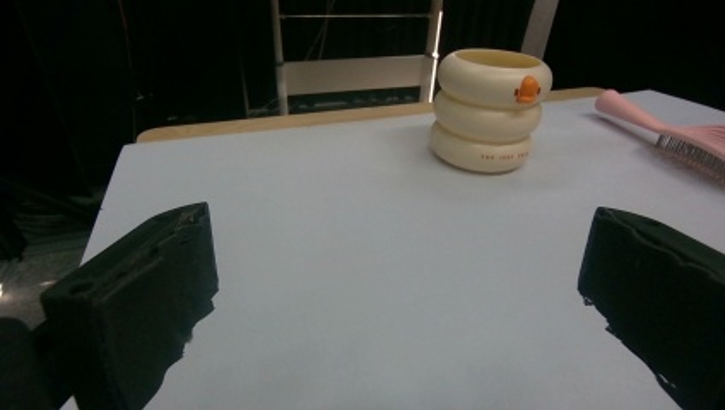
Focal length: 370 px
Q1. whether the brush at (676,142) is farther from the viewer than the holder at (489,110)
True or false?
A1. true

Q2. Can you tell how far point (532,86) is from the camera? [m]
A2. 0.31 metres

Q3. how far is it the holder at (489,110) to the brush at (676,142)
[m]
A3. 0.25 metres

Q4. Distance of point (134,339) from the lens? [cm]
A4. 6 centimetres

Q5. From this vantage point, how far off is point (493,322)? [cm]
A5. 21 centimetres

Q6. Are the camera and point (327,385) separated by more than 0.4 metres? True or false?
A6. false

